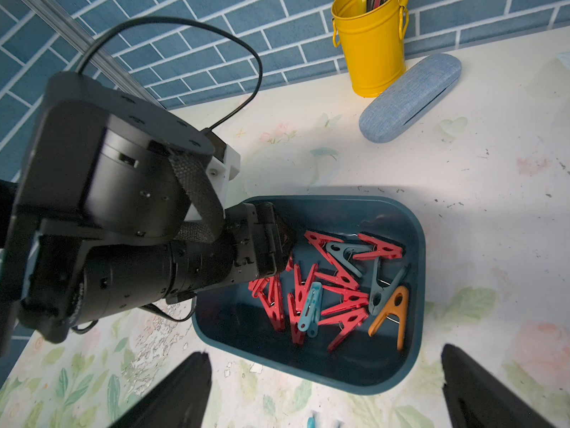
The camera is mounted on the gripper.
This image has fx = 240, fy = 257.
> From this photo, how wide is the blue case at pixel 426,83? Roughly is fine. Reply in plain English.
Best guess: 6 cm.
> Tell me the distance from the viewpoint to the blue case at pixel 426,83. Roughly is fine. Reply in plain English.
The depth is 33 cm.
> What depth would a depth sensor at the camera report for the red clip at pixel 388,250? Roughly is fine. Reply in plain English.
Maybe 28 cm.
